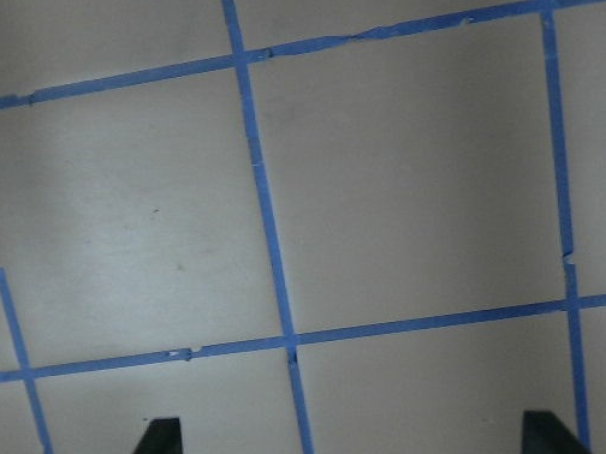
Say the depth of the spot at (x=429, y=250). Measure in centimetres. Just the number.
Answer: 46.3
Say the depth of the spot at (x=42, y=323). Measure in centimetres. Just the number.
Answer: 50.6
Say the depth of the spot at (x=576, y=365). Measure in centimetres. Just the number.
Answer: 47.1
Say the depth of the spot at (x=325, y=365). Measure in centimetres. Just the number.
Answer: 49.0
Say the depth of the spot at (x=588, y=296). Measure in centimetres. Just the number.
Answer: 45.9
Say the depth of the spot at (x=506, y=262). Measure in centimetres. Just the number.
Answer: 45.9
